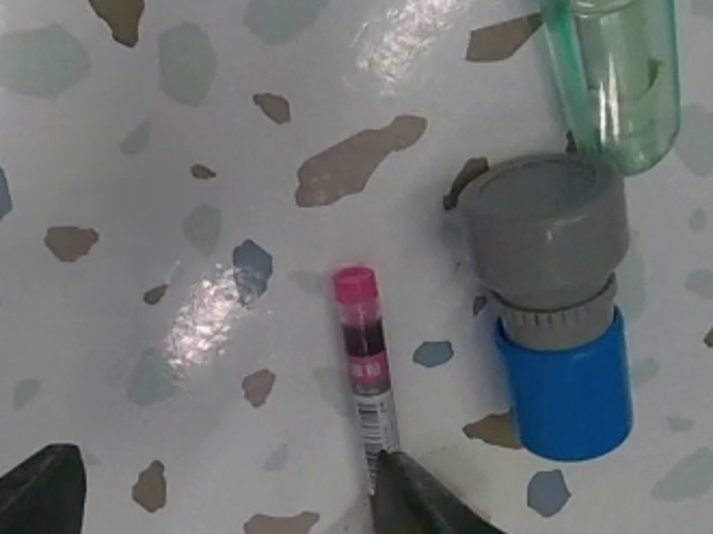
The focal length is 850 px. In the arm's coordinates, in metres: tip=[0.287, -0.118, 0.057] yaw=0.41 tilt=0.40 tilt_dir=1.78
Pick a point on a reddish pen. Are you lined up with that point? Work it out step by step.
Reddish pen: at (357, 288)
Where the gripper would land: (216, 332)
Error right in the image ≈ 0.032 m
Error up in the image ≈ 0.012 m
Image right, in the arm's axes = (cos(yaw), sin(yaw)) = (cos(0.41), sin(0.41)) = (0.917, 0.399)
Image up, in the arm's axes = (-sin(yaw), cos(yaw)) = (-0.399, 0.917)
Move = error right × image right + error up × image up = 0.032 × (0.917, 0.399) + 0.012 × (-0.399, 0.917) = (0.025, 0.024) m
New position = tip + move = (0.287, -0.118) + (0.025, 0.024) = (0.312, -0.094) m
Distance to move = √(0.025² + 0.024²) = 0.035 m
Lined up (within 0.02 m)? 0.035 ≥ 0.02, so no
